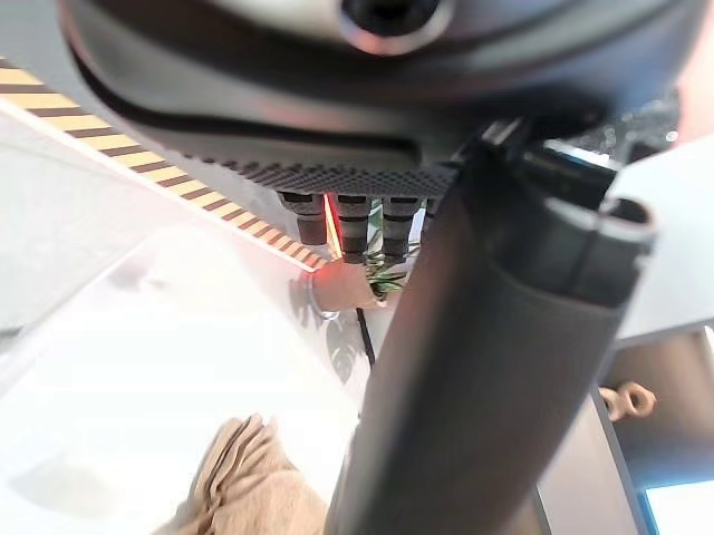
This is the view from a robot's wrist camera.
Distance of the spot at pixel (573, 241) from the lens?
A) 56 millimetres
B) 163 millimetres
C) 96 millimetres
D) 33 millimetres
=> A) 56 millimetres
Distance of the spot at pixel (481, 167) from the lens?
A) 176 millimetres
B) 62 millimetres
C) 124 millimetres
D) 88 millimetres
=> B) 62 millimetres
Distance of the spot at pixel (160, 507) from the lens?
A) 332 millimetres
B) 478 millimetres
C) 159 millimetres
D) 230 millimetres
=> D) 230 millimetres
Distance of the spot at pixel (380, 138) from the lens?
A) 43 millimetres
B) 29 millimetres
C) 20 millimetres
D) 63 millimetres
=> D) 63 millimetres
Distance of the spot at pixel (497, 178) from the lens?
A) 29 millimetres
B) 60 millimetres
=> B) 60 millimetres
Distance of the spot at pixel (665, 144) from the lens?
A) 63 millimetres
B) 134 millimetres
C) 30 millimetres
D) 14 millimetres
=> A) 63 millimetres
